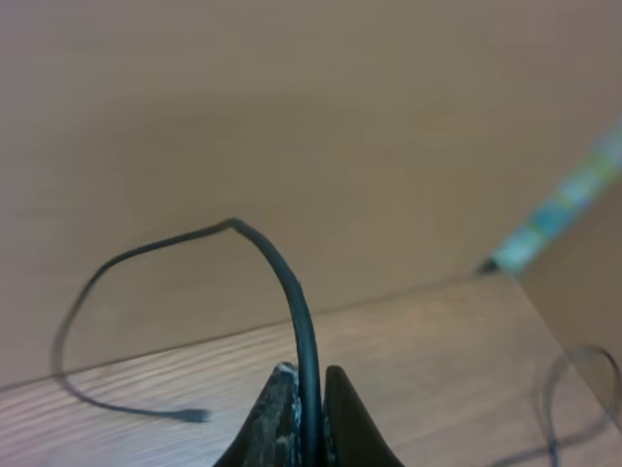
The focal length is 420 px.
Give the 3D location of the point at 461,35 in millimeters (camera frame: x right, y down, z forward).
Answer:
(100, -130, 273)

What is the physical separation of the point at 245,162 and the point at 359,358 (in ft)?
1.00

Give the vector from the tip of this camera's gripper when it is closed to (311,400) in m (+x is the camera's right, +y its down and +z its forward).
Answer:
(-0.002, -0.004, -0.018)

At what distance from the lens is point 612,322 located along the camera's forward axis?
1.635 ft

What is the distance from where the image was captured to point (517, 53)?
304 millimetres

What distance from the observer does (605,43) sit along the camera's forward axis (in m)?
0.33

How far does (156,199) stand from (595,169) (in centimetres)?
48.0

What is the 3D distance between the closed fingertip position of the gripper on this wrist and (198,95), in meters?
0.20

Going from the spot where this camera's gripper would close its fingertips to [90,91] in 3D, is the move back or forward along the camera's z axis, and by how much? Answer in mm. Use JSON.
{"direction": "forward", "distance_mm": 127}

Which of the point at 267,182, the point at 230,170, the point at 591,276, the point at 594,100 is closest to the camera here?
the point at 230,170

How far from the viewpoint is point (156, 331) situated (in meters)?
0.43

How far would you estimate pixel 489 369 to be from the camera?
0.52 m

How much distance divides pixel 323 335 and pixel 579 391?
33.0cm

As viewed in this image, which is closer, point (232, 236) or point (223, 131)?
point (223, 131)

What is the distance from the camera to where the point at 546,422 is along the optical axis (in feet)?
1.60

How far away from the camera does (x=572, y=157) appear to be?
18.21 inches

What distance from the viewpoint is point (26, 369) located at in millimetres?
404

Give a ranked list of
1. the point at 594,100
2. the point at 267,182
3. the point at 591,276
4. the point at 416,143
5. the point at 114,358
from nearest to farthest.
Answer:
the point at 267,182, the point at 416,143, the point at 594,100, the point at 114,358, the point at 591,276

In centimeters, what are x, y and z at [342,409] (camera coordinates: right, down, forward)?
(0.5, 3.0, 7.1)

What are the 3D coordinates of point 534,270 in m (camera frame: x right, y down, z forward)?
(0.321, 0.053, 0.594)

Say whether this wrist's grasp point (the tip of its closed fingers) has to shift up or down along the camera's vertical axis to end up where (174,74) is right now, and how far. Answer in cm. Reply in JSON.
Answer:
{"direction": "up", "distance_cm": 12.1}

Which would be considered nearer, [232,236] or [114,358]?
[232,236]

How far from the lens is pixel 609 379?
0.52 m

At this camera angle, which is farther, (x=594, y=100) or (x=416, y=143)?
(x=594, y=100)

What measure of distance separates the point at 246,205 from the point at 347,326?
0.837 ft

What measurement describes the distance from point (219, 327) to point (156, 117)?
0.28 meters

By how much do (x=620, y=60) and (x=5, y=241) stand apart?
502 mm
